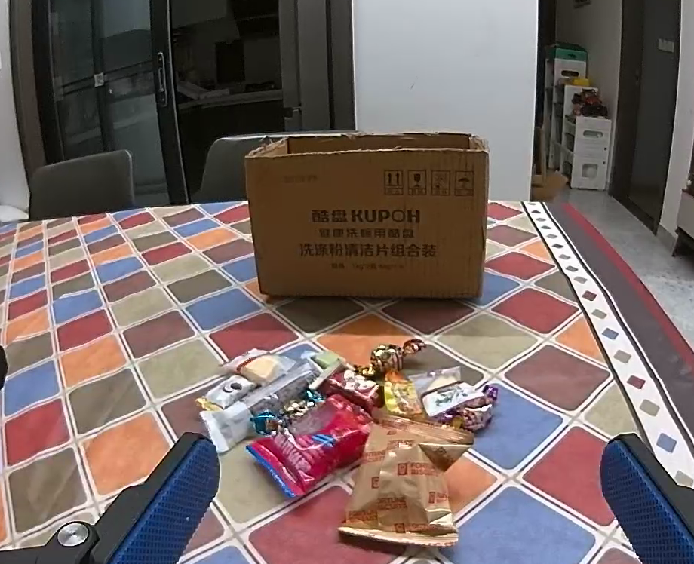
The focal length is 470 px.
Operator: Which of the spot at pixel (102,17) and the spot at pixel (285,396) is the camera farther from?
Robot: spot at pixel (102,17)
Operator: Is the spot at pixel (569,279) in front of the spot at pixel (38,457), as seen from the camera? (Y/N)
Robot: N
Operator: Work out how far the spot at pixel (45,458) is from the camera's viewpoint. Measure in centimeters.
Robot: 29.4
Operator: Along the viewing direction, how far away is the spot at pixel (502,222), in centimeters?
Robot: 66.3
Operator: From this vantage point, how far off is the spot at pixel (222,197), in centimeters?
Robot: 92.8
